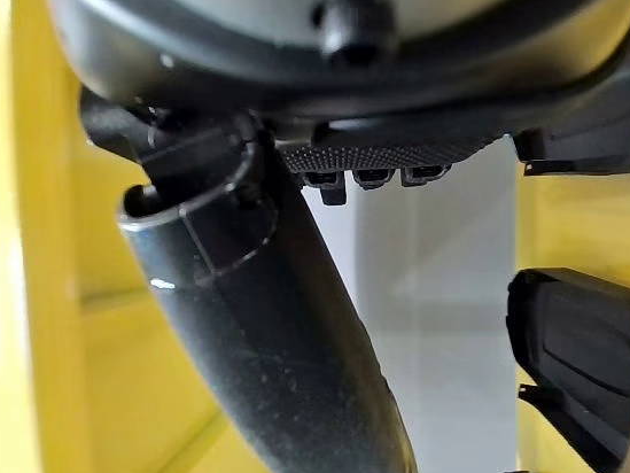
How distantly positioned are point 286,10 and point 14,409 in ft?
0.739

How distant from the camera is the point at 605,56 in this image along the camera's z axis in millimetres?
51

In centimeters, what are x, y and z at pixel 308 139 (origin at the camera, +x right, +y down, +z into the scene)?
(-0.1, -1.8, 6.5)

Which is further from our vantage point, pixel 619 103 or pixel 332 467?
pixel 619 103

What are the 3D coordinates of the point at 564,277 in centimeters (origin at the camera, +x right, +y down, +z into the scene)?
(21.3, 3.5, 28.6)

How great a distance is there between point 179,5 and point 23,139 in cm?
18.7

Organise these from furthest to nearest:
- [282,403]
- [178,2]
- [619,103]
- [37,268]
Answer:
[619,103] → [37,268] → [282,403] → [178,2]

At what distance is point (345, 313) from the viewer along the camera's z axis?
0.072m

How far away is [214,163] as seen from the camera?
0.203ft

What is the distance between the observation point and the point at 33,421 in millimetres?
174

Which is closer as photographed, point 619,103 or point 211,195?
point 211,195

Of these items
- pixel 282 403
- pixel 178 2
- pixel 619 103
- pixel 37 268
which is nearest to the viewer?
pixel 178 2

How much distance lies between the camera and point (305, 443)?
0.071m

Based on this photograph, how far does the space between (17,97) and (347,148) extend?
19.8cm

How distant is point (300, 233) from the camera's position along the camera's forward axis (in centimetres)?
6.7

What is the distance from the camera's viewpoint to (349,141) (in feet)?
0.211

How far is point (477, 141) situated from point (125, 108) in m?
0.062

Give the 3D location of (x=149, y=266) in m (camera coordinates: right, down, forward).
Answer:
(-0.029, 0.005, 0.062)

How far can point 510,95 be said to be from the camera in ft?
0.172

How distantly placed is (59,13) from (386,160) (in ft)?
0.198

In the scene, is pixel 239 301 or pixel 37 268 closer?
pixel 239 301

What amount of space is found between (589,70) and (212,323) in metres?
0.073

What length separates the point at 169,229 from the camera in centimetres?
5.8
